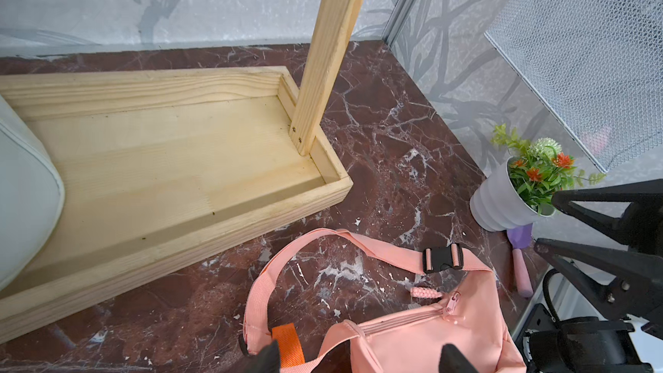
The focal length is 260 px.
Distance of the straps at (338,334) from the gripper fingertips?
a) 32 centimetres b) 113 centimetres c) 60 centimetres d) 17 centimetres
d) 17 centimetres
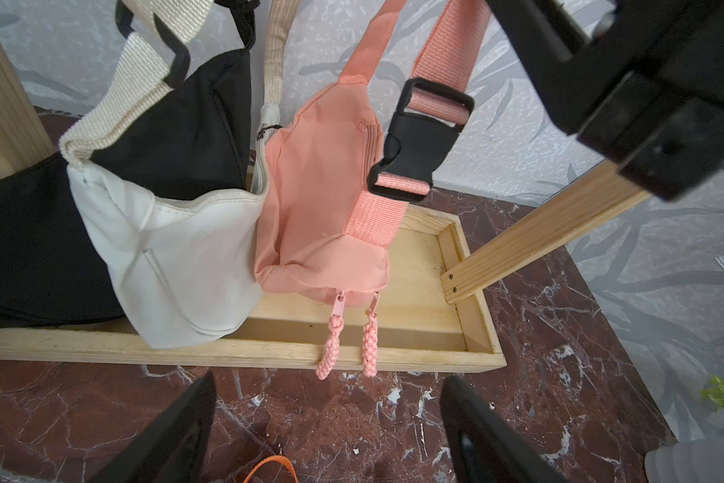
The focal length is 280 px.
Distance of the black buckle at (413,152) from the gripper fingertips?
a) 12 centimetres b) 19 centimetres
a) 12 centimetres
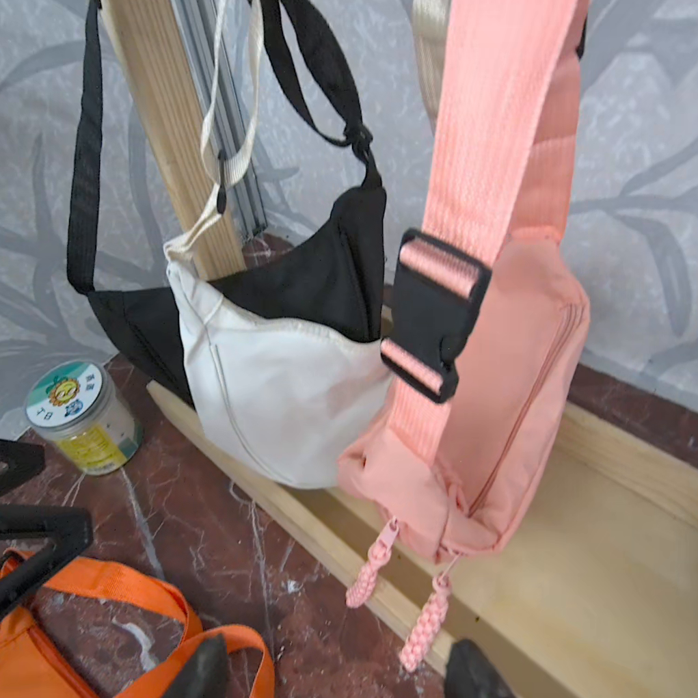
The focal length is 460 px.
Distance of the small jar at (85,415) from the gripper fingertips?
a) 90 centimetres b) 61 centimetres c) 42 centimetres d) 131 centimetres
c) 42 centimetres
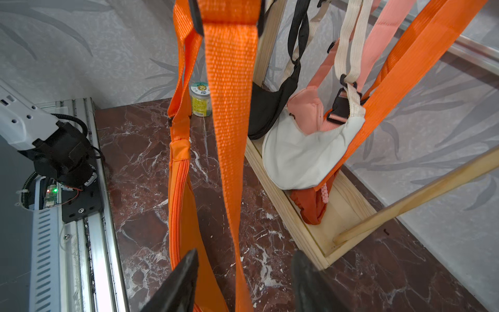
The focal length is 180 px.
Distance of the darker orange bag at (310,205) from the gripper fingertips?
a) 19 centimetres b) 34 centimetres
b) 34 centimetres
